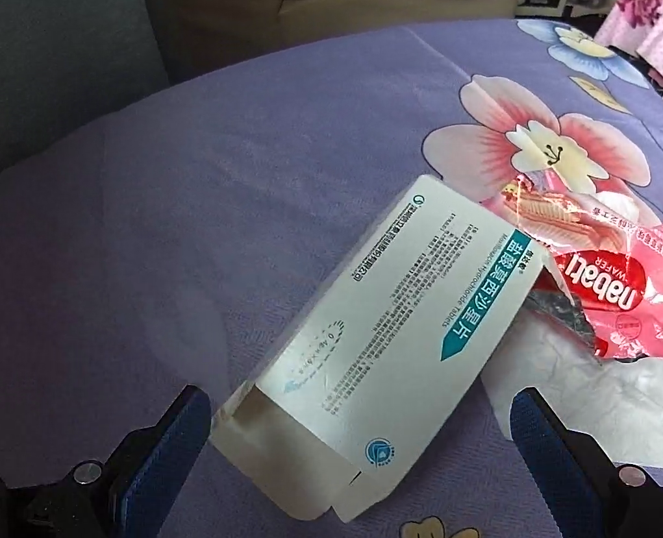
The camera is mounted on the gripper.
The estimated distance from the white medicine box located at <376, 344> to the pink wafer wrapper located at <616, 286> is 109 millimetres.
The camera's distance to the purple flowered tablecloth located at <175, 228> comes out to 194 millimetres.
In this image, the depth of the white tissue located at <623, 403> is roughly 135 millimetres.
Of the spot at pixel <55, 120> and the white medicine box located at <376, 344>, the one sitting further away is the spot at pixel <55, 120>.
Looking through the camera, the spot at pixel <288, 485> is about 134 millimetres away.
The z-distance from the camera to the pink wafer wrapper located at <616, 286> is 139 millimetres.
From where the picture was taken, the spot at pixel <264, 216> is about 195 millimetres away.
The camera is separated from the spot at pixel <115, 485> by 64 millimetres.
